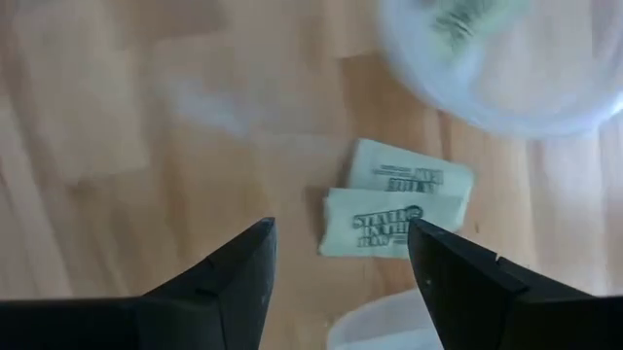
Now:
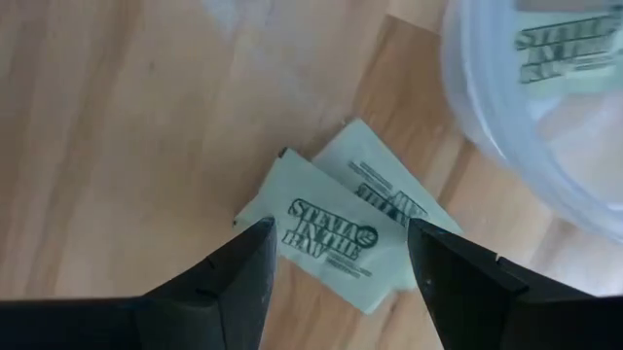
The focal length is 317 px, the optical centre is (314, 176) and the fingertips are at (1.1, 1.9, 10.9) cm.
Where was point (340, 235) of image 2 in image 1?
[395, 222]
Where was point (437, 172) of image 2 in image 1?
[432, 141]
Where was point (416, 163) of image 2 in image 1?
[416, 144]
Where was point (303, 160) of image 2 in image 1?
[343, 190]
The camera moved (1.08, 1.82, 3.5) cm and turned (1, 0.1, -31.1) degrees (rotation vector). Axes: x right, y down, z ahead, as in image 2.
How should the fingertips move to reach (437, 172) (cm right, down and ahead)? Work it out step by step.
Same point in image 1: (432, 141)
Lens distortion: small
Without the rotation = (432, 141) rotated by (-1, -0.1, 31.1) degrees = (431, 212)
Parallax in y = 212 - 172 = 40 px
Pixels from centre = 212 - 176 = 36 px
Depth = (focal length * move down - pixels from centre * move ahead) / parallax = (317 * 1.82 - 36 * 3.5) / 40 = (576.94 - 126) / 40 = 450.94 / 40 = 11.3 cm
Right of the camera = (x - centre x) * depth / focal length = (437 - 314) * 11.3 / 317 = 4.4 cm
Down from the camera = (y - centre y) * depth / focal length = (172 - 176) * 11.3 / 317 = -0.1 cm
Offset = (right, down, depth) - fingertips = (4.4, -0.1, 11.3) - (1.1, 1.9, 10.9) = (3.3, -2.0, 0.4) cm
Between the fingers? maybe
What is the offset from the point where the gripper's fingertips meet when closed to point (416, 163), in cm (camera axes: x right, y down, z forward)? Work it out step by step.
Same point in image 1: (416, 144)
Lens distortion: small
Without the rotation = (416, 144) rotated by (-1, -0.1, 31.1) degrees = (416, 206)
Parallax in y = 206 - 163 = 43 px
Pixels from centre = 206 - 176 = 30 px
Depth = (focal length * move down - pixels from centre * move ahead) / parallax = (317 * 1.82 - 30 * 3.5) / 43 = (576.94 - 105) / 43 = 471.94 / 43 = 11.0 cm
Right of the camera = (x - centre x) * depth / focal length = (416 - 314) * 11.0 / 317 = 3.5 cm
Down from the camera = (y - centre y) * depth / focal length = (163 - 176) * 11.0 / 317 = -0.5 cm
Offset = (right, down, depth) - fingertips = (3.5, -0.5, 11.0) - (1.1, 1.9, 10.9) = (2.4, -2.4, 0.1) cm
Between the fingers? no
